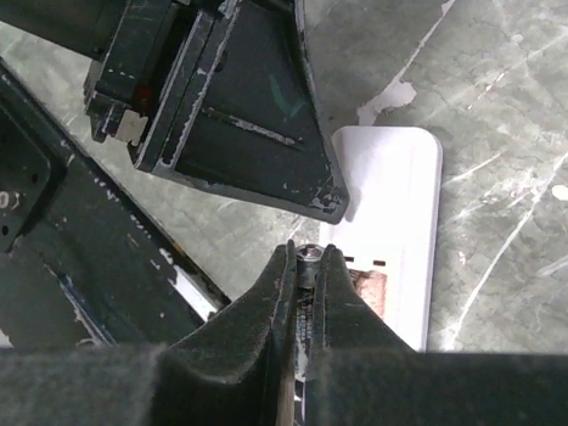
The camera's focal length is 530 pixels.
### Depth of the point at column 80, row 334 minus depth of the point at column 547, row 185?
113 millimeters.

### Which of the point at column 254, row 77 and the point at column 353, row 134 is at the front, depth-wise?
The point at column 254, row 77.

### Check whether the distance from the camera to the point at column 337, row 175 exceeds 100 millimeters. Reply YES or NO.
YES.

### Check whether the distance from the camera to the point at column 552, row 180 exceeds 100 millimeters. Reply YES or NO.
YES.

### distance camera the point at column 383, row 330
86 millimeters.

### Roughly how far is the point at column 337, row 175 from the point at column 353, row 134 in the actual scene?
28 millimeters.

